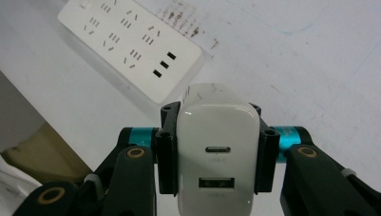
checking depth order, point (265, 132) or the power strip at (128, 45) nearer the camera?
That would be point (265, 132).
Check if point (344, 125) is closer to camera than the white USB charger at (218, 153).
No.
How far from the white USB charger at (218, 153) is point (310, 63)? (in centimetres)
That's roughly 22.7 centimetres.
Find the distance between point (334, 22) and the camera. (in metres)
The camera is 0.250 metres from point (334, 22).
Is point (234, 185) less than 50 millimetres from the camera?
No.
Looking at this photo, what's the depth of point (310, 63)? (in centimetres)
About 24.8 centimetres from the camera.
